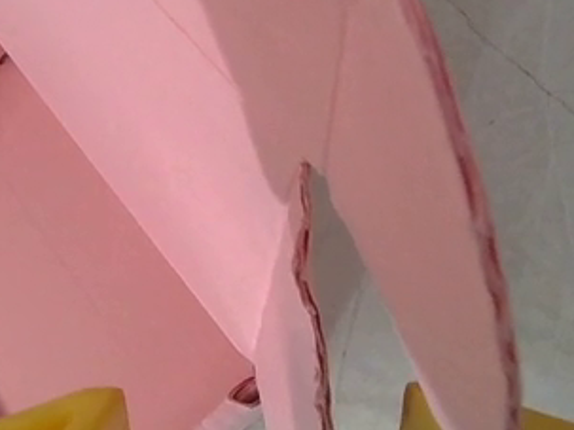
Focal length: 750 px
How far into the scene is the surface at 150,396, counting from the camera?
0.230 metres.

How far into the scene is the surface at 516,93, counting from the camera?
0.189 metres.

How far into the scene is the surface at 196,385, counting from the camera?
0.224 metres.

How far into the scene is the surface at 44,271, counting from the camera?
0.246 metres.

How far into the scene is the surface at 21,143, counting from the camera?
0.249 metres.

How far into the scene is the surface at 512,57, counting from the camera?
0.189 metres.

